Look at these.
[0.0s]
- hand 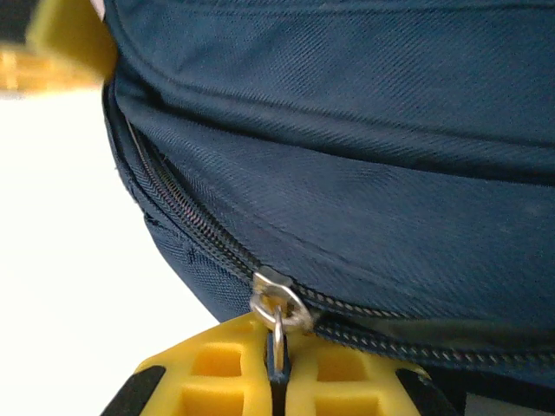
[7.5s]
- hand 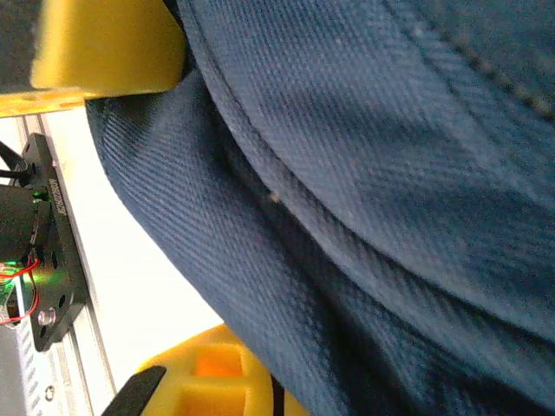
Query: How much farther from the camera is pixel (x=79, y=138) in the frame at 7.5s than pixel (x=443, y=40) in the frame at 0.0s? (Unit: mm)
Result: 212 millimeters
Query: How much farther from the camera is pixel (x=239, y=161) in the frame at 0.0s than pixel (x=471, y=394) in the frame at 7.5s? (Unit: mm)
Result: 33 millimeters
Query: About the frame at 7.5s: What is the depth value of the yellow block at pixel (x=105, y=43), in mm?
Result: About 67 millimeters
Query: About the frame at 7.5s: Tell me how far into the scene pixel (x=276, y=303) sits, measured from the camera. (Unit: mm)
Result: About 61 millimeters
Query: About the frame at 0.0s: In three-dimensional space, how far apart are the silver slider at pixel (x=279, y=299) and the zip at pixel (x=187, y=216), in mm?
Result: About 37 millimeters
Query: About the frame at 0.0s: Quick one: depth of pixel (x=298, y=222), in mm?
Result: About 77 millimeters
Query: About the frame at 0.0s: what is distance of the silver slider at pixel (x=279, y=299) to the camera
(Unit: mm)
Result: About 75 millimeters
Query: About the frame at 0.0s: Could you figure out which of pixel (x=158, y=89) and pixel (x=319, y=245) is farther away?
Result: Pixel (x=158, y=89)
